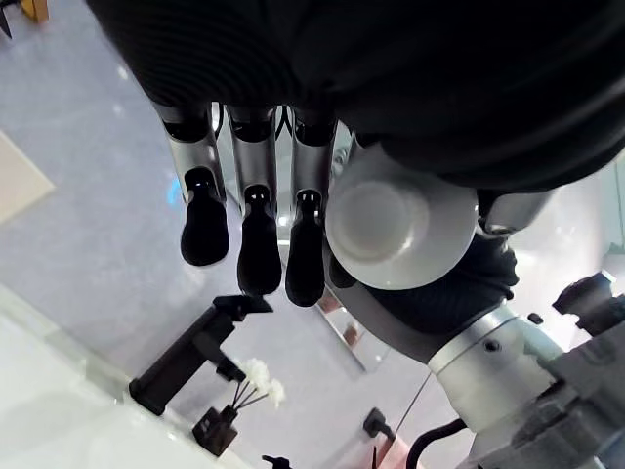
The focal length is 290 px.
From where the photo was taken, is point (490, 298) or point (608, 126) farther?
point (490, 298)

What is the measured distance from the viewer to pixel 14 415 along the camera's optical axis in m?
0.25

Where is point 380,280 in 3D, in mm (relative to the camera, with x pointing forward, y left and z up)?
(93, -19, -12)

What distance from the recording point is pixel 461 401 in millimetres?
136

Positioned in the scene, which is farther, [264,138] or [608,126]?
[264,138]

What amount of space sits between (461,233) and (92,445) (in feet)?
1.37

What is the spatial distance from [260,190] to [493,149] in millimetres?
94

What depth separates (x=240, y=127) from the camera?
99mm

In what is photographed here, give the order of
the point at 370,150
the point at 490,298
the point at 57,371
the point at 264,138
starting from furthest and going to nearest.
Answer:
the point at 57,371 → the point at 490,298 → the point at 264,138 → the point at 370,150

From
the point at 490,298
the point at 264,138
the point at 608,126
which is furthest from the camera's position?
the point at 490,298

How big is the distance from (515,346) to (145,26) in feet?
0.54

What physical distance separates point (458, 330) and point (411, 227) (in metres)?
0.08

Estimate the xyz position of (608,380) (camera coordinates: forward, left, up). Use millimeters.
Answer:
(111, -111, -52)

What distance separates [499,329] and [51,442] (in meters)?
0.38

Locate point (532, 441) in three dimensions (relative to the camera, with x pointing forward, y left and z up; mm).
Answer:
(111, -81, -75)

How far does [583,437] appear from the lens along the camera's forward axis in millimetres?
104

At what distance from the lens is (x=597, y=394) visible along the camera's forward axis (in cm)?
10.9

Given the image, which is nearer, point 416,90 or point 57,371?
point 416,90

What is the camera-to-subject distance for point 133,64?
0.201 feet

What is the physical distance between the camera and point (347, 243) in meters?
0.09

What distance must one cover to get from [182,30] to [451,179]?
51 mm

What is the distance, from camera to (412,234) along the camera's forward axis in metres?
0.08

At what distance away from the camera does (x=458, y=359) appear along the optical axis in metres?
0.14
